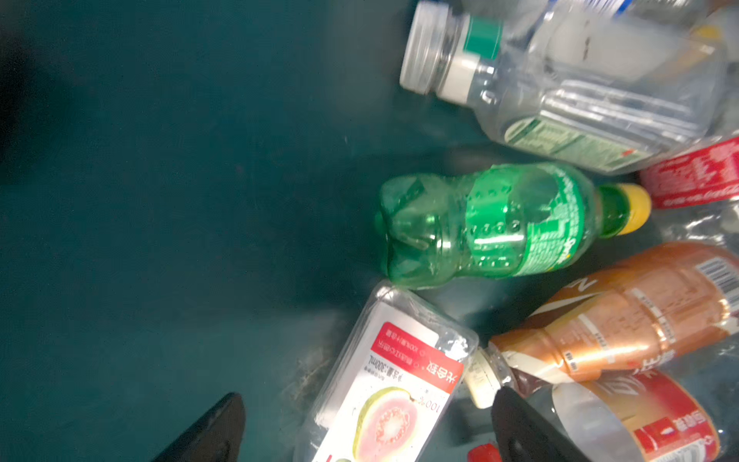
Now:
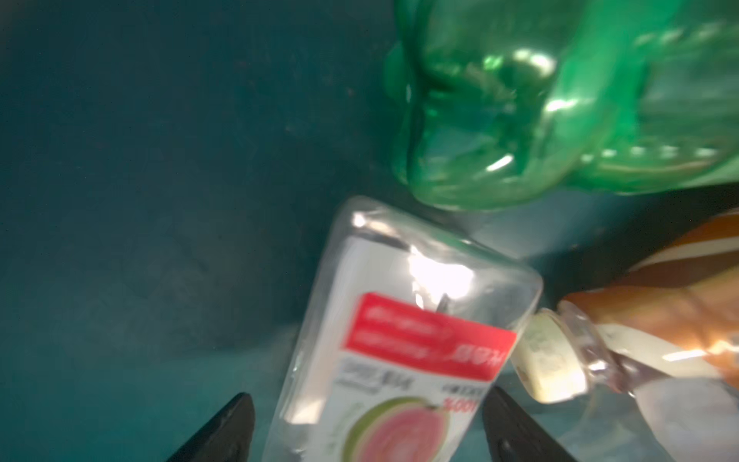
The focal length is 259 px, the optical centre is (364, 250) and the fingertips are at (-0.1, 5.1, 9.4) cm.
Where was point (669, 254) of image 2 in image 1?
[542, 308]
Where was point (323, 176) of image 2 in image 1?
[343, 271]
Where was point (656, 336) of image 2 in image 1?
[532, 357]
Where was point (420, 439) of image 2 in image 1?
[404, 421]
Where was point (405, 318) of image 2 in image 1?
[403, 339]
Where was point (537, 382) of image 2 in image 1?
[473, 391]
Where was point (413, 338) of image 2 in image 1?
[406, 351]
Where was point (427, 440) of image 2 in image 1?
[408, 422]
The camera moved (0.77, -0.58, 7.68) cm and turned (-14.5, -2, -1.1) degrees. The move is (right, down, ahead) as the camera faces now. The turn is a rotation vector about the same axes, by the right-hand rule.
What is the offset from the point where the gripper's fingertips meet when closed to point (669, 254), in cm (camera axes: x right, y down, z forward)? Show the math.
Match in image 1: (542, 308)
Lens distortion: small
With the camera's turn undone = (542, 308) rotated by (14.5, 2, 1.1) degrees = (550, 246)
Parallax in x = 550 - 669 = -119 px
Pixels from centre = 550 - 364 = 186 px
Depth = (focal length * move right - pixels from centre * move ahead) / parallax = (259 * 0.77 - 186 * 7.68) / (-119) = (199.43 - 1428.48) / (-119) = -1229.05 / (-119) = 10.3 cm
Right of the camera = (x - centre x) * depth / focal length = (669 - 364) * 10.3 / 259 = 12.1 cm
Down from the camera = (y - centre y) * depth / focal length = (254 - 250) * 10.3 / 259 = 0.2 cm
From the fingertips = (right, down, depth) - fingertips = (12.1, 0.2, 10.3) - (-0.1, 5.1, 9.4) = (12.2, -4.9, 0.9) cm
Between the fingers? no
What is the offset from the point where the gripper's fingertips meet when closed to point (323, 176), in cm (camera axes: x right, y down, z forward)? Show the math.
Match in image 1: (343, 271)
Lens distortion: small
With the camera's turn undone = (343, 271) rotated by (14.5, 2, 1.1) degrees = (352, 205)
Parallax in x = 352 - 323 = 29 px
Pixels from centre = 352 - 364 = -12 px
Depth = (focal length * move right - pixels from centre * move ahead) / parallax = (259 * 0.77 - (-12) * 7.68) / 29 = (199.43 - (-92.16)) / 29 = 291.59 / 29 = 10.1 cm
Right of the camera ≈ -1.6 cm
Down from the camera ≈ -2.7 cm
From the fingertips = (right, down, depth) - fingertips = (-1.6, -2.7, 10.1) - (-0.1, 5.1, 9.4) = (-1.5, -7.8, 0.7) cm
Between the fingers? no
